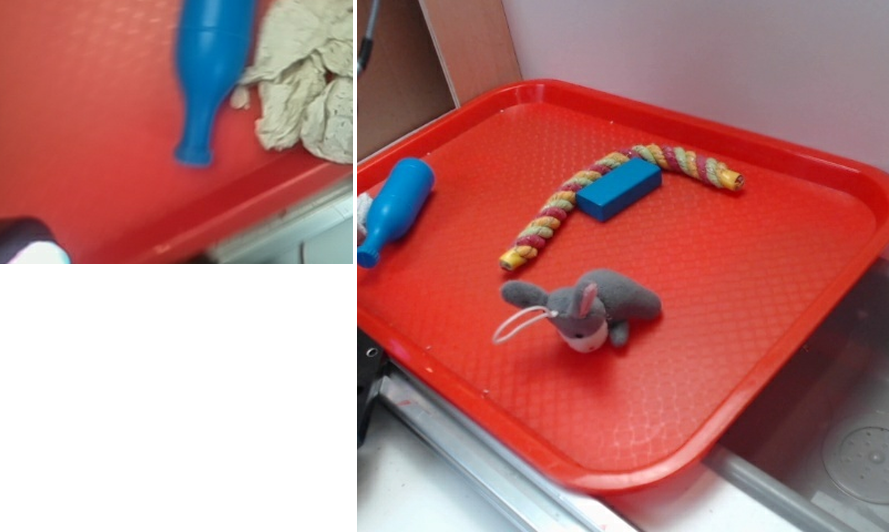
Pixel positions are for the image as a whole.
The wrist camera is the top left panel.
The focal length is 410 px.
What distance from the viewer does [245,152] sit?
0.19 metres

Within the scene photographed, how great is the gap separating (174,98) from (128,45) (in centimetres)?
3.3

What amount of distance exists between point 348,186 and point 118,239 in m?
0.11

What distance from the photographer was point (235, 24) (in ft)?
0.53

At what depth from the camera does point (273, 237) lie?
19.0 cm

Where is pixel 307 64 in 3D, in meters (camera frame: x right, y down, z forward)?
(0.054, -0.028, 0.165)

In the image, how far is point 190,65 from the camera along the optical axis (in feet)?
0.55

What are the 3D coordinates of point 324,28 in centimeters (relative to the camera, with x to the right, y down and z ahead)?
(6.0, -4.2, 16.1)

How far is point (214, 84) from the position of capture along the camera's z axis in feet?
0.55

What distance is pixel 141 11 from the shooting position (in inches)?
7.51

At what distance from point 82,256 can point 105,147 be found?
0.176 feet

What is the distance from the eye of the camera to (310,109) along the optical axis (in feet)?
0.52

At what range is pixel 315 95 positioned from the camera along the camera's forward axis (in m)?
0.17
